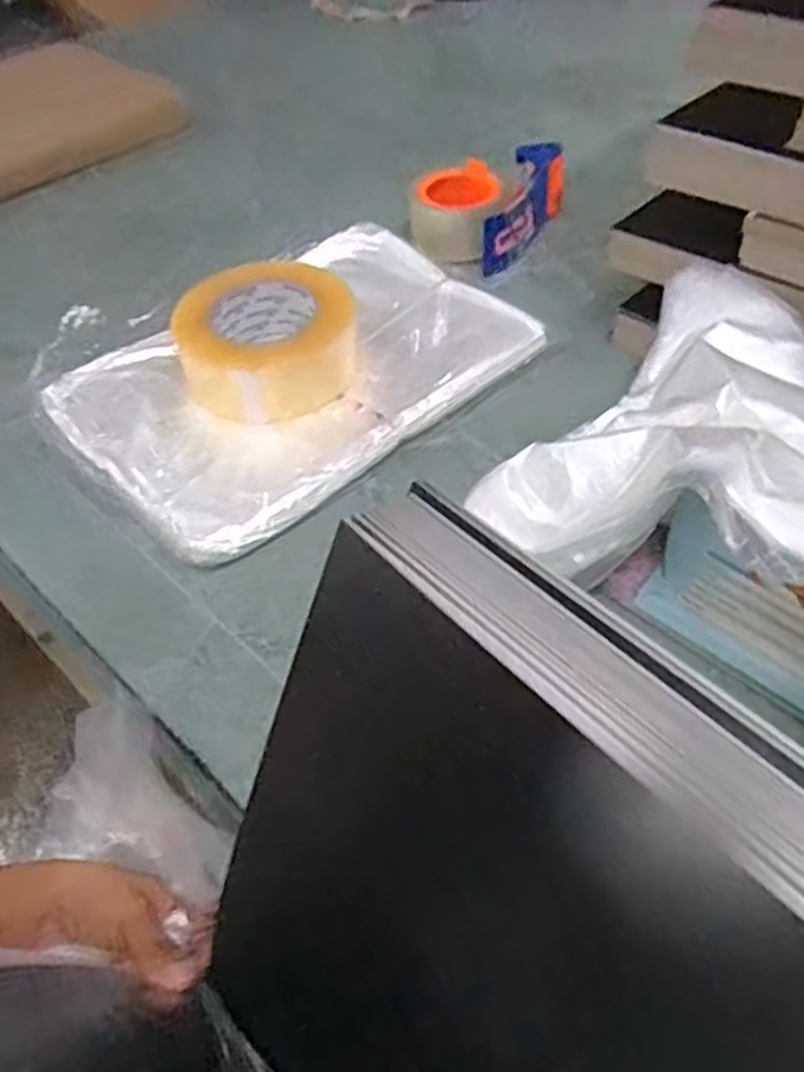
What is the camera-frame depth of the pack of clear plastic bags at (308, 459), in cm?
62.6
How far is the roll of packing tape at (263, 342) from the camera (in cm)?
60.6
